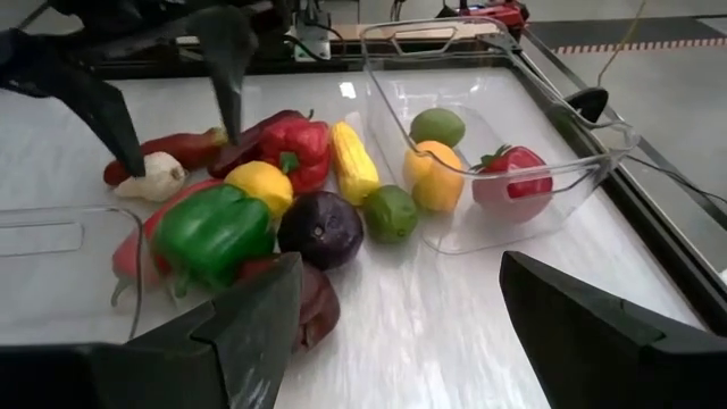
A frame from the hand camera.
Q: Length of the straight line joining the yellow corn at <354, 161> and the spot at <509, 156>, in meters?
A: 0.142
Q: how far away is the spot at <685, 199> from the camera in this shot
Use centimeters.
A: 169.5
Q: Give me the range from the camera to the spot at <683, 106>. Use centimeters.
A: 227.5
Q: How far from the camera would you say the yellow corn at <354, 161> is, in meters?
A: 0.363
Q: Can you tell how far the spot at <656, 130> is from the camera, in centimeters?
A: 208.8
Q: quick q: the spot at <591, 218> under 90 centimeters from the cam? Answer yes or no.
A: Yes
